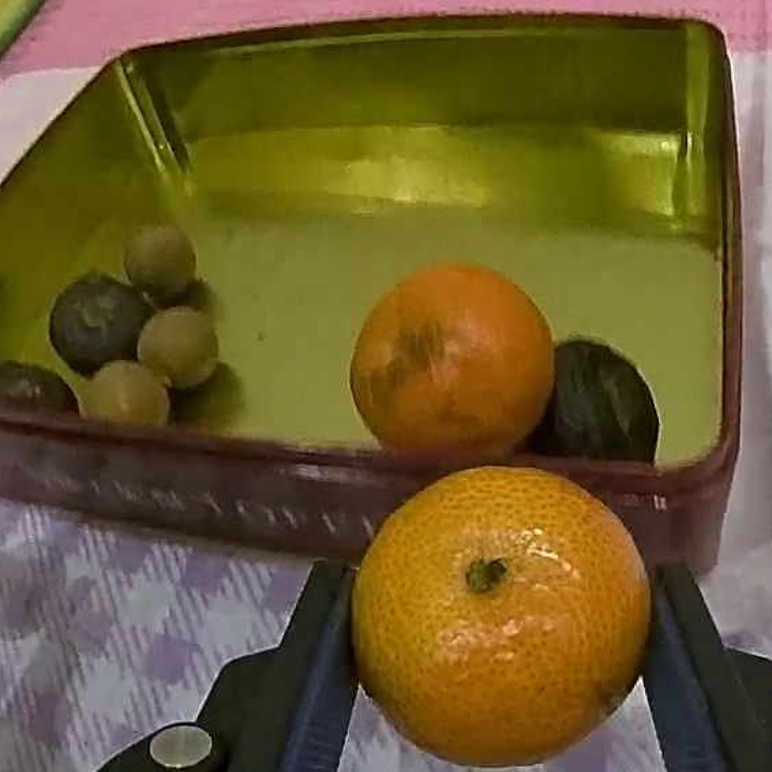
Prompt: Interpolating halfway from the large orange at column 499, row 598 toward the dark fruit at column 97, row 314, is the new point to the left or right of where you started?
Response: left

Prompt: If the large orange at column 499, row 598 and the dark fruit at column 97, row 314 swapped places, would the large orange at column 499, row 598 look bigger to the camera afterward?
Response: no

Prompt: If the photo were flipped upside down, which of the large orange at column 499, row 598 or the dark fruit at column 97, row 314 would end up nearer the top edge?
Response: the large orange

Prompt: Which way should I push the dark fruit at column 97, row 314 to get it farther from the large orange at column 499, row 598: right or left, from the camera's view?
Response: left

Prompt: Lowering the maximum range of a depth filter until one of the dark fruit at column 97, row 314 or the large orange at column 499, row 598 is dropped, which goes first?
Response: the dark fruit

